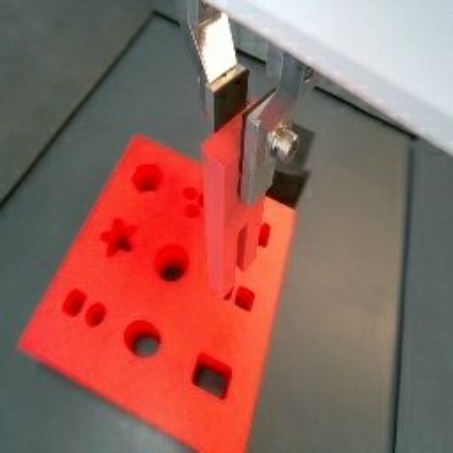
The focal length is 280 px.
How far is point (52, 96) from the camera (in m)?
0.42
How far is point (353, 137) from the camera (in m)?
0.49
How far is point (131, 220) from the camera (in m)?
0.33
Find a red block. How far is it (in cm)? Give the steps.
Pixel: (131, 314)
Opposite edges: (78, 238), (267, 343)
Apparent span = sqrt((267 - 78)^2 + (343 - 238)^2) = 216 px
Real span: about 22.4 cm
Distance = focal length * real span / apparent span = 280 * 22.4 / 216 = 29.0 cm
